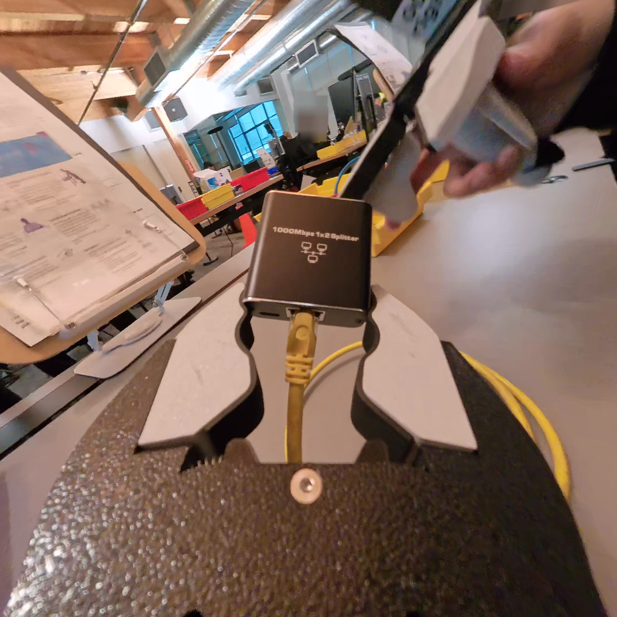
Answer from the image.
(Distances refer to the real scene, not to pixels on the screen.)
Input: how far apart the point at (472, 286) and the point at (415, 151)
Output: 169 mm
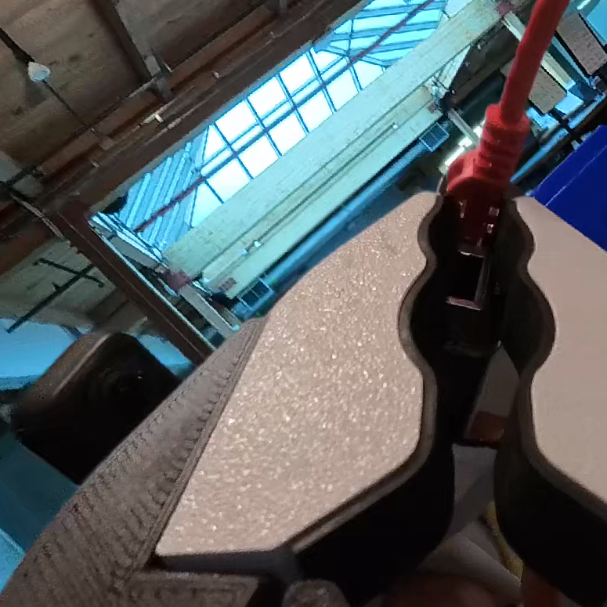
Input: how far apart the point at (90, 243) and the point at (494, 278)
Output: 5684 mm
